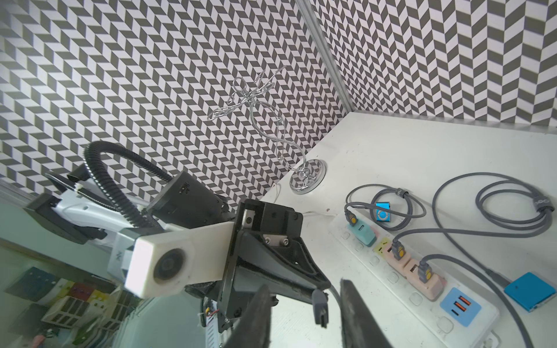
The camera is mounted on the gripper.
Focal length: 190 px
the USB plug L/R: right
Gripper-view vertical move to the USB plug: down
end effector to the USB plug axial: 0.4 inches
